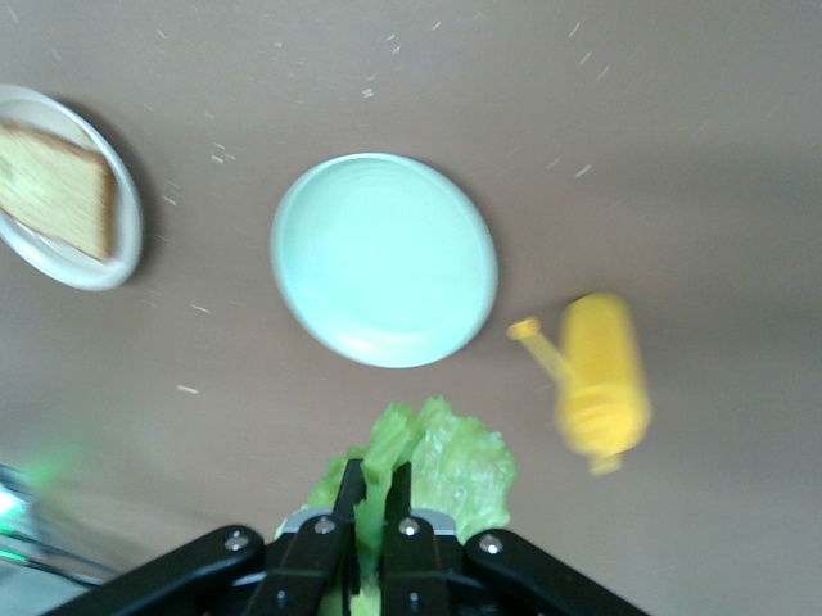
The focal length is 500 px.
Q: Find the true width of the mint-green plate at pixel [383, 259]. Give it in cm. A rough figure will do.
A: ~20 centimetres.
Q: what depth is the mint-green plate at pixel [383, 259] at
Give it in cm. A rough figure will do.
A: ~45 centimetres.
